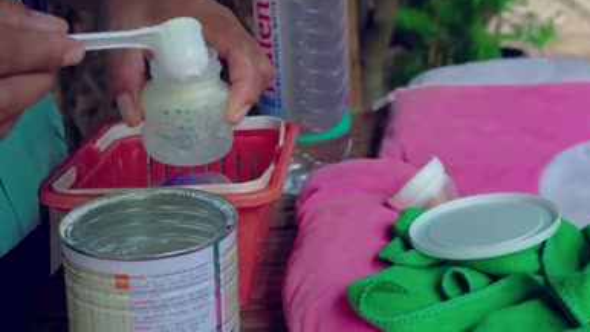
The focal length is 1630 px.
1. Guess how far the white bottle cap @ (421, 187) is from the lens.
about 115 cm
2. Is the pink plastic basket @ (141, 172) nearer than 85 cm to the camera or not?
no
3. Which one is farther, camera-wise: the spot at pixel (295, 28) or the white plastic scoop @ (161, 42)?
the spot at pixel (295, 28)
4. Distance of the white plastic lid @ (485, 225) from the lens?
about 106 cm
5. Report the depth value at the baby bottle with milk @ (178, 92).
about 103 cm
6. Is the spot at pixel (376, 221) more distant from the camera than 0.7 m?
yes
